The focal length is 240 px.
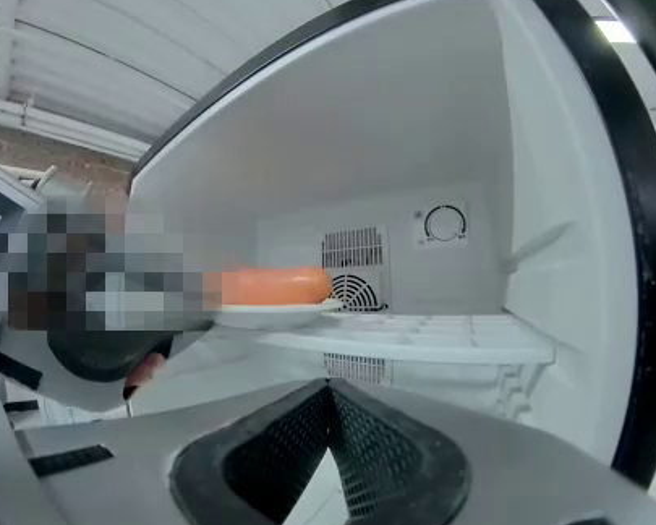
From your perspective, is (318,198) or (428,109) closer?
(428,109)

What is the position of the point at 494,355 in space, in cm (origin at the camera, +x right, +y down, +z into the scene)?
(6.9, 3.9, 8.7)

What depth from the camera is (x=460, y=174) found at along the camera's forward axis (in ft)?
0.717

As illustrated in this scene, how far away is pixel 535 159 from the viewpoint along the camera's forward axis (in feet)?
0.267

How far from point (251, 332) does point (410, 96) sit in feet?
0.598

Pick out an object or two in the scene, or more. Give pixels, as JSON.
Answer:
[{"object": "plate", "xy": [268, 313]}]

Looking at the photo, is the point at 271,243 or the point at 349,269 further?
the point at 271,243

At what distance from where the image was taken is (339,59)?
109 millimetres

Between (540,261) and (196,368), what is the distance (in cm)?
37.0

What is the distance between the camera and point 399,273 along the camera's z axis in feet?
0.908

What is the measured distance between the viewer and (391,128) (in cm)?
16.4

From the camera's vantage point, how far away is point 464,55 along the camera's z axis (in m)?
0.093

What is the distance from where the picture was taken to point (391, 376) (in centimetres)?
27.3

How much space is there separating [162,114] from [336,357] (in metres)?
3.007

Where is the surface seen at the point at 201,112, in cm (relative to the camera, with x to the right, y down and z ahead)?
(-9.7, -11.5, 15.8)

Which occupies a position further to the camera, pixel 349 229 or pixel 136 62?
pixel 136 62

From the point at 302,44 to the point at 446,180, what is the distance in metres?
0.191

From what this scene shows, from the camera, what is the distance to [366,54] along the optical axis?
0.104m
